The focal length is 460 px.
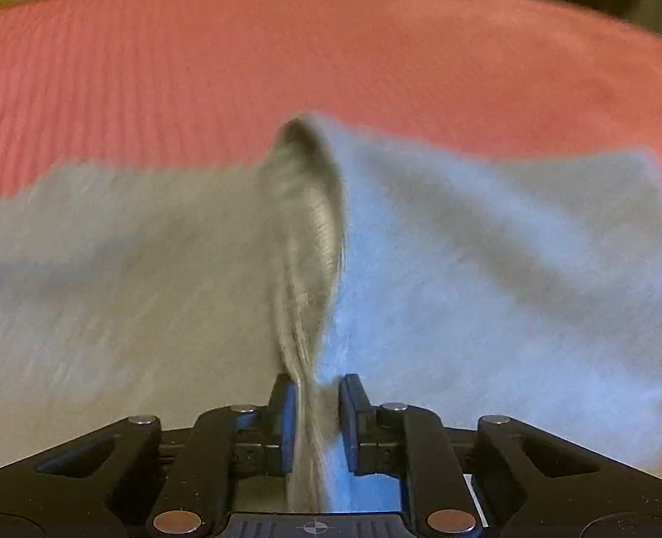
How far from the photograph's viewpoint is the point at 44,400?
0.169 metres

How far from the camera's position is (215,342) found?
0.635 feet

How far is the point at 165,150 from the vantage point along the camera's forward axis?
0.892 feet

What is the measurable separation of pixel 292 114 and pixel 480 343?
0.203 meters

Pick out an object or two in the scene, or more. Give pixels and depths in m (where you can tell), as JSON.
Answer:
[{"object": "cloth", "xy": [306, 237]}, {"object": "pink ribbed bedspread", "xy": [188, 63], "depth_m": 0.332}]

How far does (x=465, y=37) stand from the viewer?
17.18 inches

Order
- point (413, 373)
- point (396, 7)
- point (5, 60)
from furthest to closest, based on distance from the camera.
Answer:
point (396, 7), point (5, 60), point (413, 373)

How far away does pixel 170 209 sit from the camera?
0.220 m

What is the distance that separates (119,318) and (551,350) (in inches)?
7.63

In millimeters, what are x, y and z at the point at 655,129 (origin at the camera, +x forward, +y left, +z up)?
(435, -386, 166)

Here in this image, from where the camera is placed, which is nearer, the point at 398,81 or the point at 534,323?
the point at 534,323

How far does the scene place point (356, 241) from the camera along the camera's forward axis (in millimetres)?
189

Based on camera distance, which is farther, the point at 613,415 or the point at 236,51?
the point at 236,51

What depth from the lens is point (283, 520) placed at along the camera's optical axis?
63mm

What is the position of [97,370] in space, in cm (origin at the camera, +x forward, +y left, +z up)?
(18.0, 10.1, -4.4)

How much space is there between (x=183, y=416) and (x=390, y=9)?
1.469 ft

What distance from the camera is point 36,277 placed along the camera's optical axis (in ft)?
0.635

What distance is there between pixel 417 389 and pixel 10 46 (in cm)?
46.8
